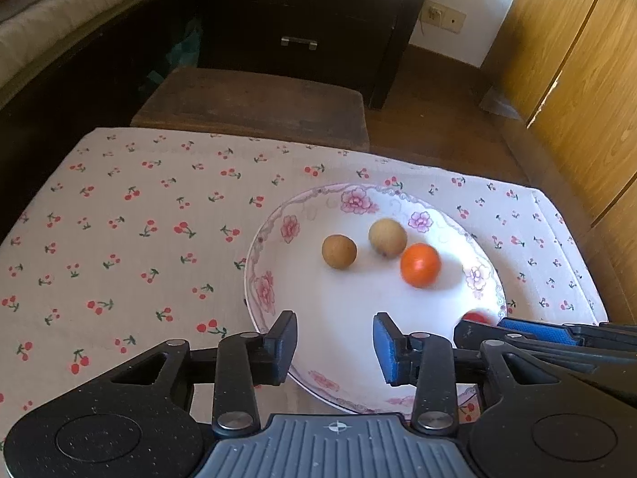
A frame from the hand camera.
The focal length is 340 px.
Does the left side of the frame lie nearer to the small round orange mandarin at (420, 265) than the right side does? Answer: No
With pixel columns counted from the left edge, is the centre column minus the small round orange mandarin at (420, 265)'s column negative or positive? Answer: Negative
